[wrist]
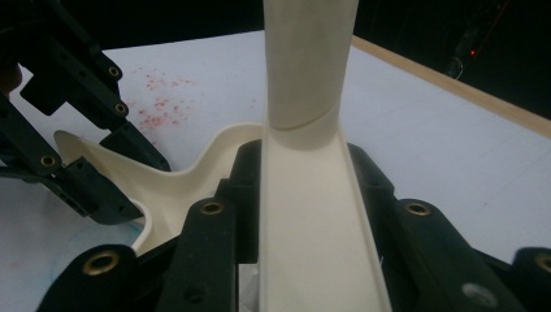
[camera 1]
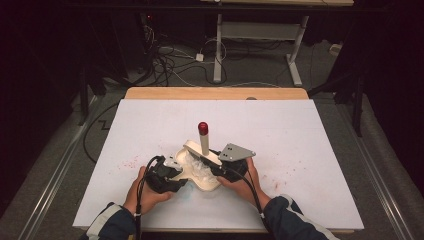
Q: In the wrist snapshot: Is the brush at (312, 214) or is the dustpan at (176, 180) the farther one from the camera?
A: dustpan
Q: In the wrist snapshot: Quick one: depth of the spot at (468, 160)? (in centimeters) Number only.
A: 24.6
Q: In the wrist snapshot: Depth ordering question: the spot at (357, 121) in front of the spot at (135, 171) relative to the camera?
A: no
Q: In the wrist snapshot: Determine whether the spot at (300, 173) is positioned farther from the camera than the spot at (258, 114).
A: no
